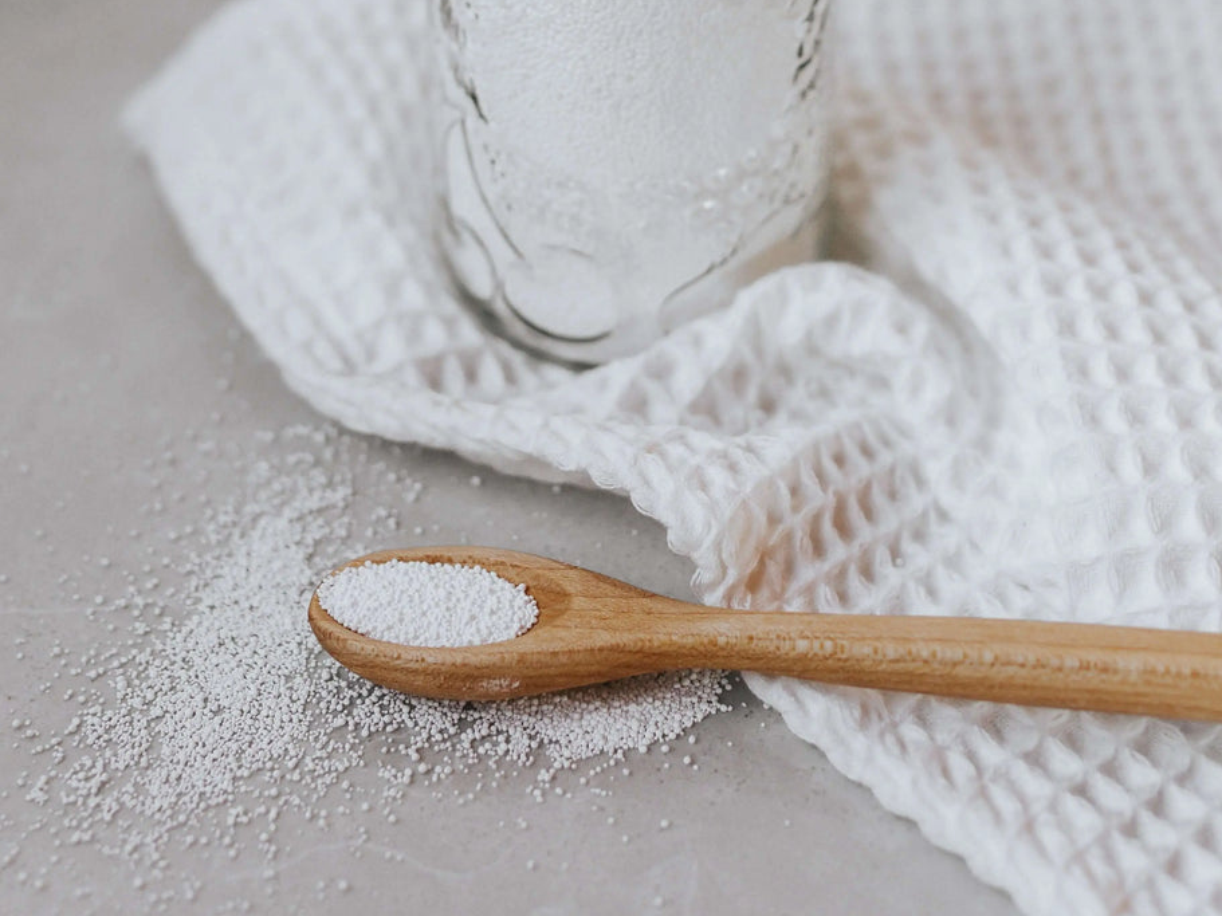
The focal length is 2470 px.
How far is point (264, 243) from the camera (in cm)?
45.2
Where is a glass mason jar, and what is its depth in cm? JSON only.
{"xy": [625, 23], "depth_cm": 39.0}
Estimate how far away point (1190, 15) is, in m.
0.502
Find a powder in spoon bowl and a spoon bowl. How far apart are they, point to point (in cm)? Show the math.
Powder in spoon bowl: at (427, 604), depth ~ 37.6 cm
Spoon bowl: at (537, 657), depth ~ 36.9 cm
Gap in the image plane ~ 1.8 cm
Depth gap = 37.6 - 36.9 = 0.7 cm
Straight-line distance = sqrt(gap in the image plane**2 + depth gap**2) = sqrt(1.8**2 + 0.7**2) = 1.9 cm
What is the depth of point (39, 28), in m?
0.533
